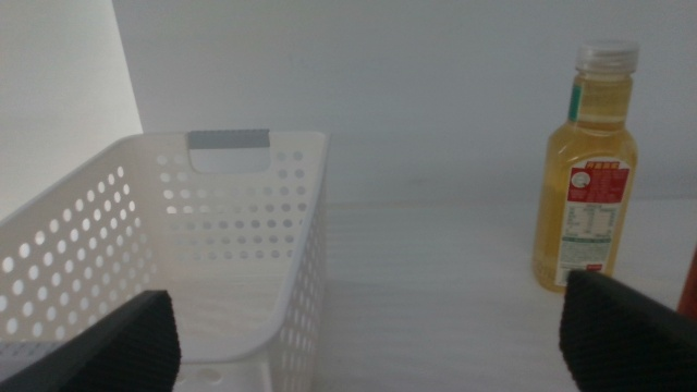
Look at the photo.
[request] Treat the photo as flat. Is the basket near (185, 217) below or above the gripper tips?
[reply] above
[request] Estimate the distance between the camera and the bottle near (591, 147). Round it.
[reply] about 0.37 m
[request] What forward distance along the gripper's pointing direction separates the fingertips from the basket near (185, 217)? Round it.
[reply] about 0.32 m
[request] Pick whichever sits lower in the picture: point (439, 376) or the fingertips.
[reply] point (439, 376)
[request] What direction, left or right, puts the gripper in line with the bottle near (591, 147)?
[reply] right
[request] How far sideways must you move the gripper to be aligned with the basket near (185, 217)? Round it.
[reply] 0.16 m to the left
